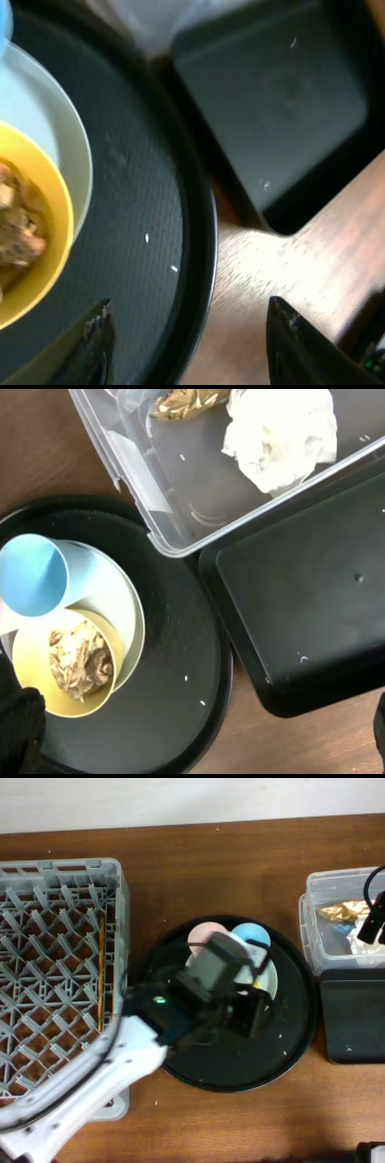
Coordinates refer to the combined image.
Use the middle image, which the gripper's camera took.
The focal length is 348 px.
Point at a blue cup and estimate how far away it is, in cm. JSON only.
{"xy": [30, 576], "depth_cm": 33.8}
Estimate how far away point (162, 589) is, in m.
0.388
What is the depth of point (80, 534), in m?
0.399
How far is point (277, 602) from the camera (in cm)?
36.4
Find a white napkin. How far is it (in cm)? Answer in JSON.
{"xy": [280, 437], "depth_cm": 31.1}
